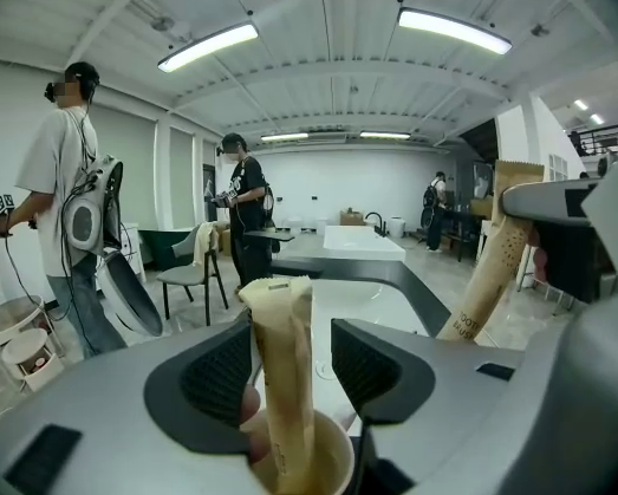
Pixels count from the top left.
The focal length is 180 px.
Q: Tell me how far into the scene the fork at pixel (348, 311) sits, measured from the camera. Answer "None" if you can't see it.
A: None
Q: For this image, determine the depth of pixel (441, 116).
A: Close to 2.77 metres.
Q: Give a pixel on a chair, and its distance along the optical axis in metres. Answer "None" if you can't see it.
A: (187, 274), 1.25 metres
